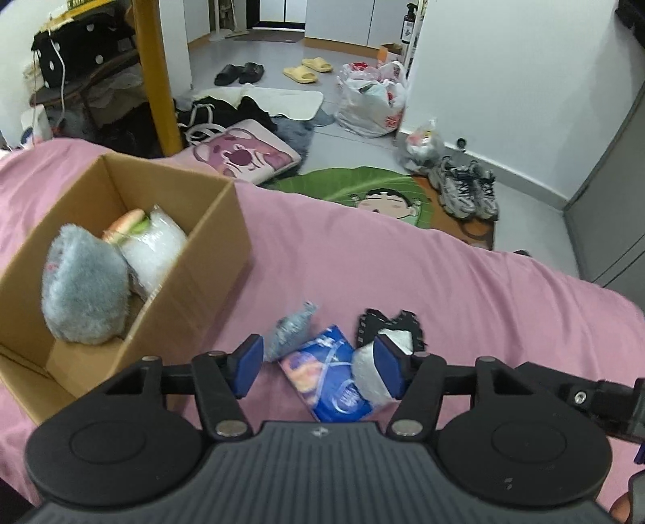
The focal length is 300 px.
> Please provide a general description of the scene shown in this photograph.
The photograph shows a room in which a pink-covered surface holds an open cardboard box and several small items, with a black gripper in the foreground. Beyond it, shoes, slippers, plastic bags and mats are spread across a pale tiled floor. White walls and cabinets are visible in the background.
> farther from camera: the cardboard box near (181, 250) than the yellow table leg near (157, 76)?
No.
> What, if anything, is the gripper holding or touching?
The gripper does not appear to be holding anything.
